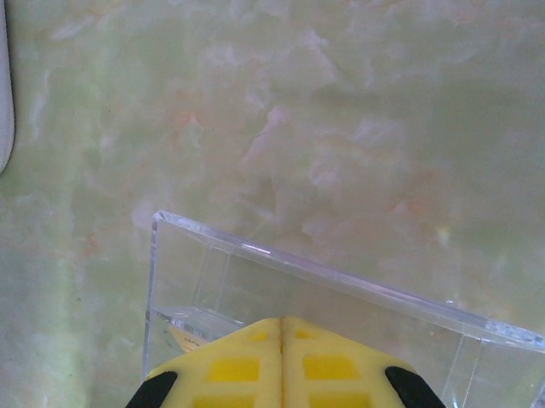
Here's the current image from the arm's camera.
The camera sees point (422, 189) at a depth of 13 cm.
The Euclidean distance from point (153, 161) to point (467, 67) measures 15 cm.
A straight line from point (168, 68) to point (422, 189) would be 13 cm long.
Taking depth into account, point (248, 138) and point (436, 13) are 9 cm apart.
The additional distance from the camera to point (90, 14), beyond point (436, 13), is 5 cm.
